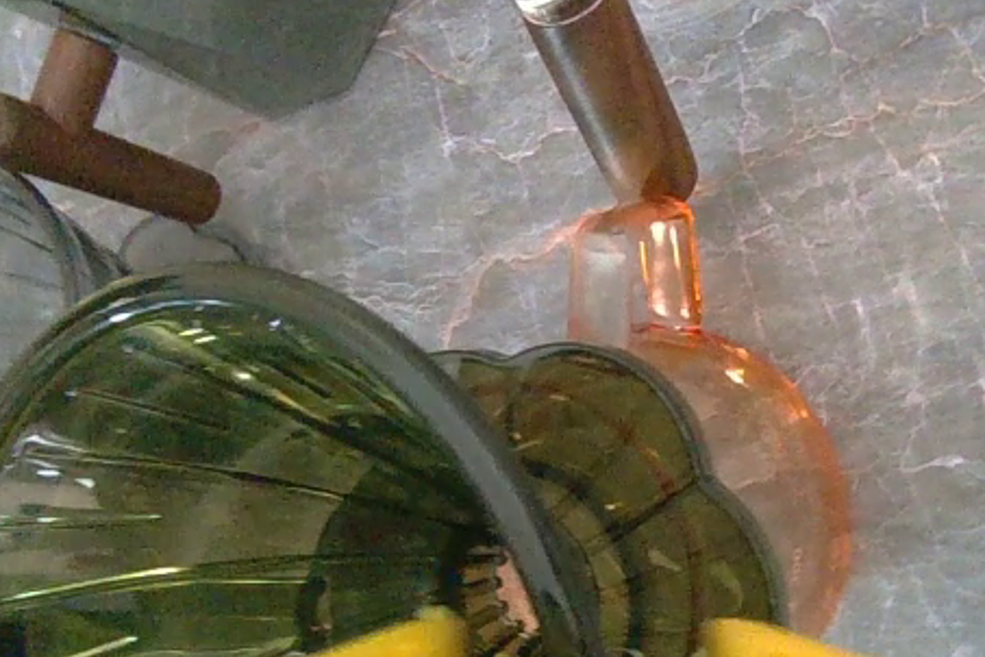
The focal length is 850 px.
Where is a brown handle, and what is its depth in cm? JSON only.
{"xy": [9, 131], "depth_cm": 22.4}
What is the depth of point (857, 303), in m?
0.22
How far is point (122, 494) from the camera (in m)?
0.12
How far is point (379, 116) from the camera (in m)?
0.29
